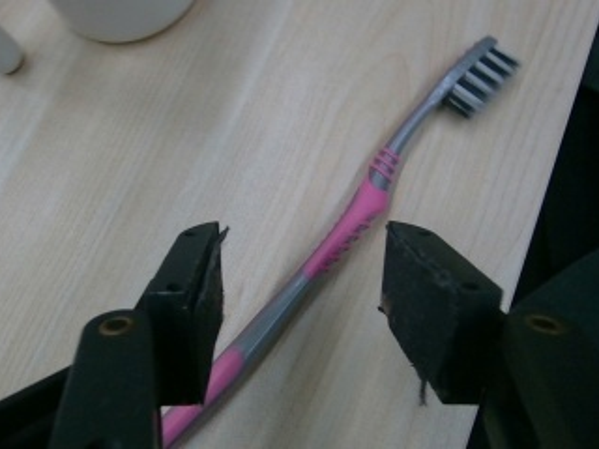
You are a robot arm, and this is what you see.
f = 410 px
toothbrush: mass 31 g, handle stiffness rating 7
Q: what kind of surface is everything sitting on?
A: a light wood-grain surface
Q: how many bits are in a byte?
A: eight bits
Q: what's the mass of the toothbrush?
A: the toothbrush has a mass of 31 g.
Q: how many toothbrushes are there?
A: just one
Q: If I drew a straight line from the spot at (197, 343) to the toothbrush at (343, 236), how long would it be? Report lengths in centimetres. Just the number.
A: 7.2
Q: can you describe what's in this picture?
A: a pink and grey toothbrush lies on a light wooden surface between two black gripper fingers, with part of a pale round object near the top left.
